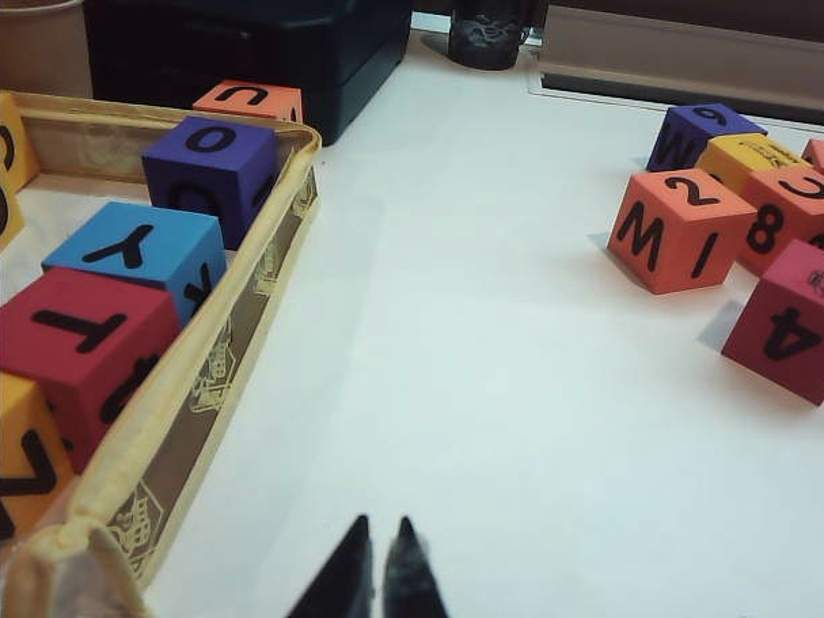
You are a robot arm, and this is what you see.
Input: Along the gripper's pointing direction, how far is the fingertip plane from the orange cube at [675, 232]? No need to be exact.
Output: Around 24 centimeters
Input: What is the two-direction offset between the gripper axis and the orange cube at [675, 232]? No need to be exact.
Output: Right by 13 centimeters and down by 5 centimeters
